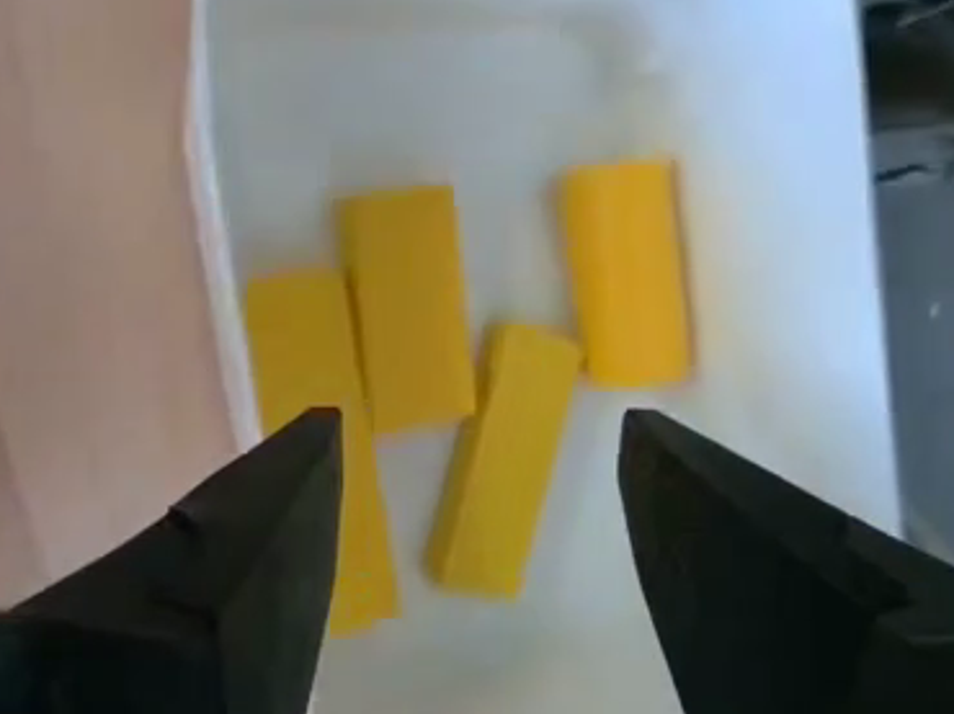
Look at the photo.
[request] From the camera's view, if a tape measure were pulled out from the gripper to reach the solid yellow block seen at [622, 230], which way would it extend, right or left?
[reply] right
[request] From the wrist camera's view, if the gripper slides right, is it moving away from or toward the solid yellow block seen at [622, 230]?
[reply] toward
